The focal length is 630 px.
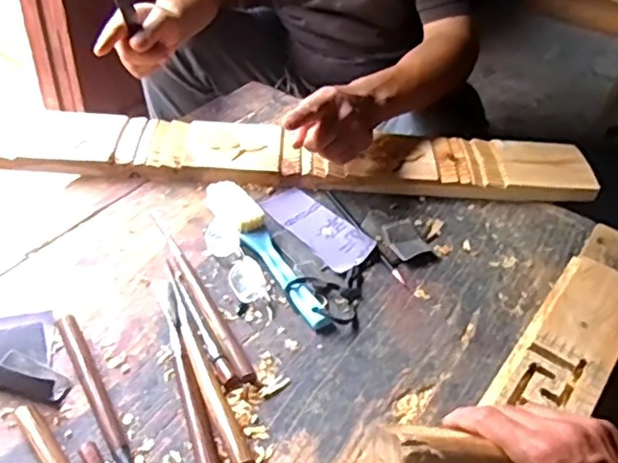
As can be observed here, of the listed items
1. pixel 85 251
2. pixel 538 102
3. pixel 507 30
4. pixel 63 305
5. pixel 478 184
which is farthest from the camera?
pixel 507 30

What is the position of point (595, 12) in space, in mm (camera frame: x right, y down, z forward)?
(1121, -857, 2446)

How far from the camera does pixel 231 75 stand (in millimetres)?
1189

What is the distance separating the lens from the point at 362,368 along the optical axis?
0.592 metres

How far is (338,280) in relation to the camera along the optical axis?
671mm

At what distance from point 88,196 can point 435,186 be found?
42.2cm

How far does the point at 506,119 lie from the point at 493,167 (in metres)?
1.172

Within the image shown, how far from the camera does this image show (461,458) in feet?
1.376

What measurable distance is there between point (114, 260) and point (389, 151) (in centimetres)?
37.3

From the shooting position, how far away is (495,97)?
196.8 centimetres

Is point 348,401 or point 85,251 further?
point 85,251

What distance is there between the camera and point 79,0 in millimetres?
1304

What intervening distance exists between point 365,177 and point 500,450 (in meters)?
0.416

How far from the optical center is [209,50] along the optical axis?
1.151m

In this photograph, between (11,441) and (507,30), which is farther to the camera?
(507,30)

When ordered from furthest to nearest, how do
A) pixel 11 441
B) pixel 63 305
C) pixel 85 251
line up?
pixel 85 251, pixel 63 305, pixel 11 441

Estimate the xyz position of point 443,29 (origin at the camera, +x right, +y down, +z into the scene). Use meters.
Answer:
(0.194, -0.293, 0.906)

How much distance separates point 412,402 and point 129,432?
0.811 ft

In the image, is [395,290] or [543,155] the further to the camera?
[543,155]

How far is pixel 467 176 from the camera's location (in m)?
0.787

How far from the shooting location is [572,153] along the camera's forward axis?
2.710 ft

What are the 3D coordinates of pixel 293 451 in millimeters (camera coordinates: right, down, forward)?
(-13, 183, 524)

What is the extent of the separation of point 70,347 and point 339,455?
0.259 metres
